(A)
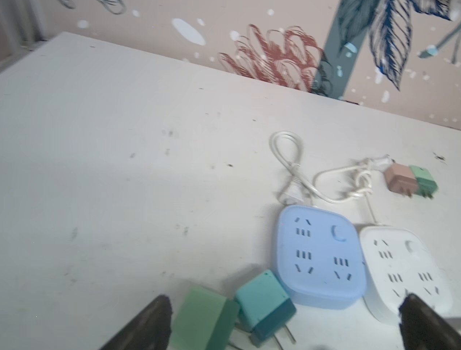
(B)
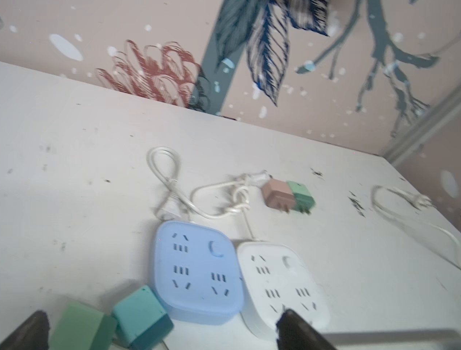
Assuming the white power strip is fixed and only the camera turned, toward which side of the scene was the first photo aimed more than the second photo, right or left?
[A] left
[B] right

[A]

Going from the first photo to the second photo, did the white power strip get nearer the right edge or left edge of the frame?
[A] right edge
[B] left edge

[B]

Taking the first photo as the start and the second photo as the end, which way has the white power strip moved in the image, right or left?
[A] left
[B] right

[A]

